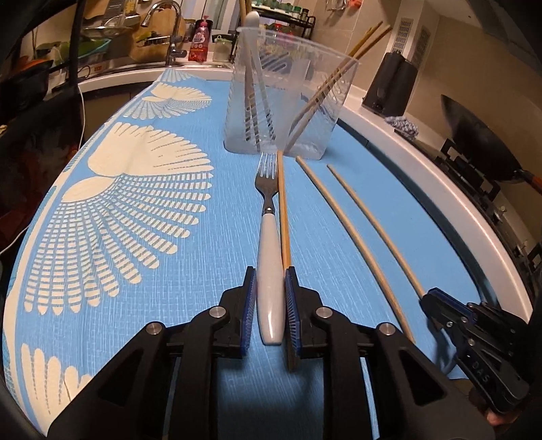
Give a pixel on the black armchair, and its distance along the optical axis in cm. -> No black armchair in this image.
Does this frame include the fork? -> Yes.
Next: the point at 138,115 or the point at 226,54, which is closer to the camera? -> point at 138,115
